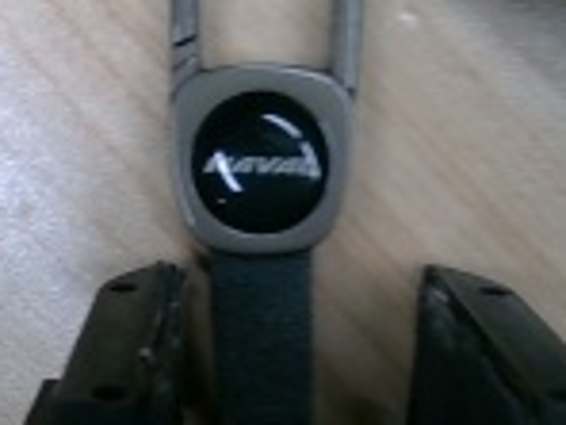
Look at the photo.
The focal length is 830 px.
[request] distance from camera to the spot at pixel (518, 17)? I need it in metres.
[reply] 0.101 metres
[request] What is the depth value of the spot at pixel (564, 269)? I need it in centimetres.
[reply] 10.6 centimetres
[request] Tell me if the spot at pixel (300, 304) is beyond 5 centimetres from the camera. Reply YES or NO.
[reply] YES
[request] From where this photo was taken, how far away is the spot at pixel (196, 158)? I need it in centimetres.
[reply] 9.2 centimetres
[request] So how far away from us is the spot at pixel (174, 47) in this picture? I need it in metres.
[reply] 0.097 metres
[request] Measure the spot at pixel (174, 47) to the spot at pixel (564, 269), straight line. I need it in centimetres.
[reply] 5.5 centimetres
